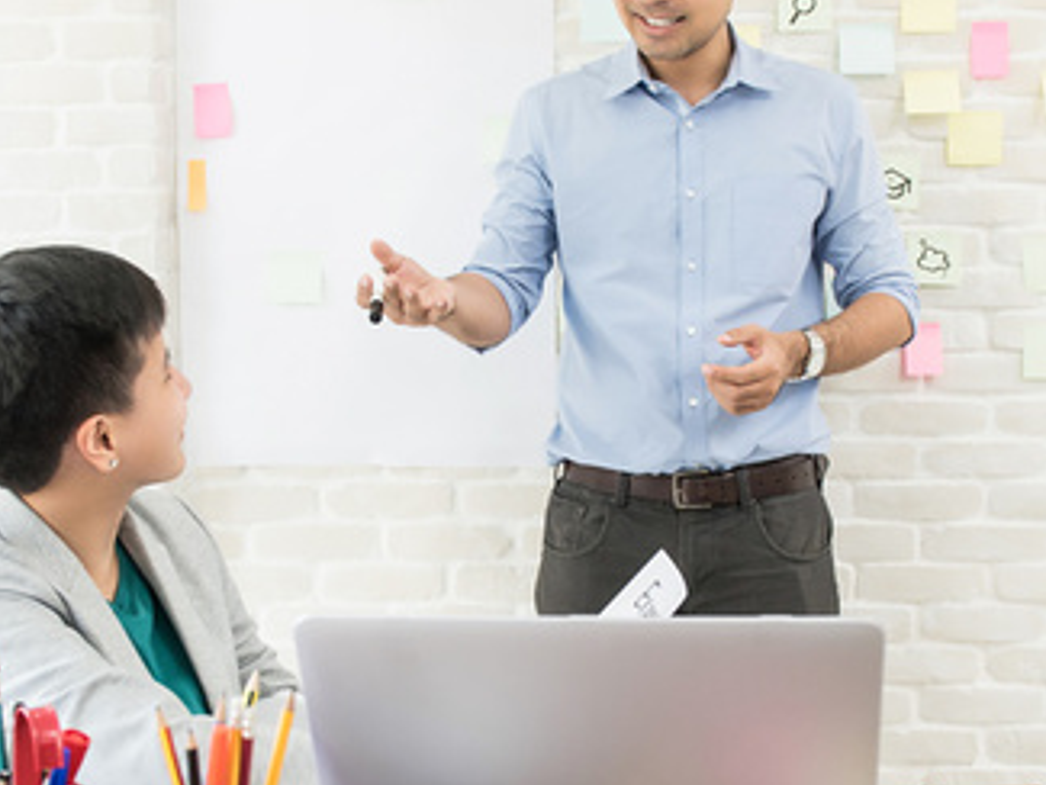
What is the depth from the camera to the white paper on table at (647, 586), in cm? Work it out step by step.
Edge pixels: (666, 552), (606, 619)
Physical size parallel to the image plane ≈ 9.5 cm
Size in the image = √((666 - 606)² + (619 - 552)²) = 90 px
Focal length ≈ 1720 px
Depth = focal length · physical size / size in the image = 1720 · 9.5 / 90 = 181.6 cm
